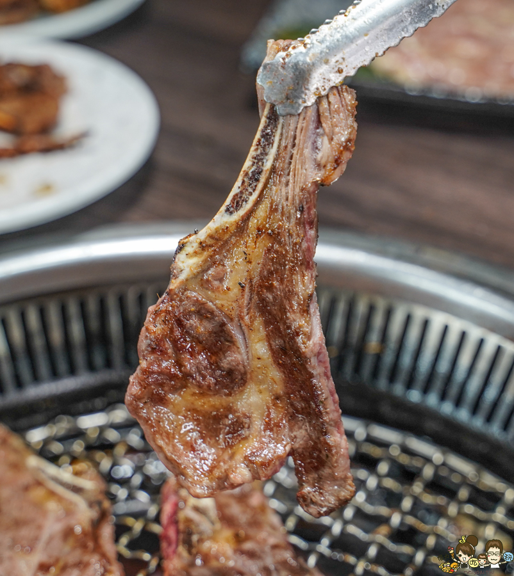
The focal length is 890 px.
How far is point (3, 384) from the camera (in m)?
0.398
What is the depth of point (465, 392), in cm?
39.1
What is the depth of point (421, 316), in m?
0.385
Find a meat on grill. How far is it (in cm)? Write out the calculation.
Pixel: (254, 324)
Edges: (225, 487), (279, 42)
Apparent span = √((279 - 225)² + (487 - 42)²) = 448 px
Actual span ≈ 14.0 cm
Distance = focal length · actual span / apparent span = 890 · 14.0 / 448 = 27.8 cm
